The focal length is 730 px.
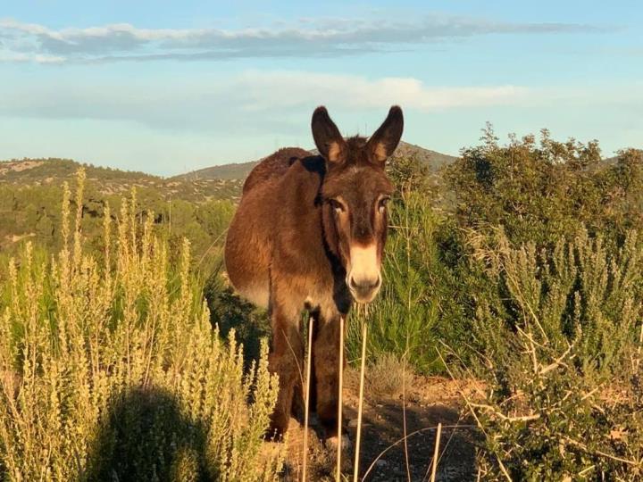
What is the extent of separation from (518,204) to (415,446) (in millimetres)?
4240

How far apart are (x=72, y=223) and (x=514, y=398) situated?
44.7 feet

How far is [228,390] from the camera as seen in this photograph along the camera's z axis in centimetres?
364

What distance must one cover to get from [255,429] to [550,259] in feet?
17.0

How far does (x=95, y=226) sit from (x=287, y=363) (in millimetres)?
11382

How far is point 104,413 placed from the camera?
327cm

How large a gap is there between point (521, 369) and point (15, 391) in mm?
3810

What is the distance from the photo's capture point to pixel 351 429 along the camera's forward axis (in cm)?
585

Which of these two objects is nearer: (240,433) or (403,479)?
(240,433)

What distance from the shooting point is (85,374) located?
335 centimetres

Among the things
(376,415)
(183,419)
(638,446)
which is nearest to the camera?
(638,446)

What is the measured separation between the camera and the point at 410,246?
26.5ft

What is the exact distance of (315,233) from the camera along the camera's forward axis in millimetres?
5293

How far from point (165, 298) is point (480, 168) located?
7.08 metres

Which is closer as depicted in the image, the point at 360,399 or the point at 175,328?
the point at 360,399

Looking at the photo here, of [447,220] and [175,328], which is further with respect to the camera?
[447,220]

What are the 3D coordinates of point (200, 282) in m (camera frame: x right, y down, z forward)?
(-1.37, 0.47, 8.28)

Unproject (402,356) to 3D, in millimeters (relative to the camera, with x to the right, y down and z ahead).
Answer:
(793, 1135, 7191)

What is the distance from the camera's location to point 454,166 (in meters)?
10.4

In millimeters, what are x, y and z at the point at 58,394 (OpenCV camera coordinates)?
(-1249, 727, 3479)

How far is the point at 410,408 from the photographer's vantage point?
20.9 feet

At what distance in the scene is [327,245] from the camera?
520 cm

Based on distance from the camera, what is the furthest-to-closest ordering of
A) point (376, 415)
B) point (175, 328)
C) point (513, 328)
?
point (513, 328), point (376, 415), point (175, 328)
